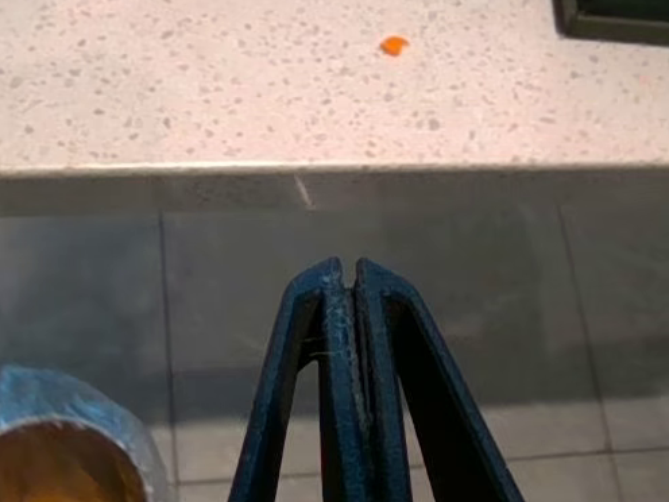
**Which is nearest the camera out of the spot at (511, 173) and the spot at (0, 495)?
(1) the spot at (0, 495) (2) the spot at (511, 173)**
2

**Which is nearest the camera out of the spot at (552, 452) and the spot at (483, 15)?
(1) the spot at (483, 15) (2) the spot at (552, 452)**
1

**Which is nearest the camera out of the spot at (128, 325) and the spot at (398, 34)?
(1) the spot at (398, 34) (2) the spot at (128, 325)**
1

**Tell me the distance from the camera to the spot at (627, 387).
(1) 116.1cm (2) 224.1cm**
1

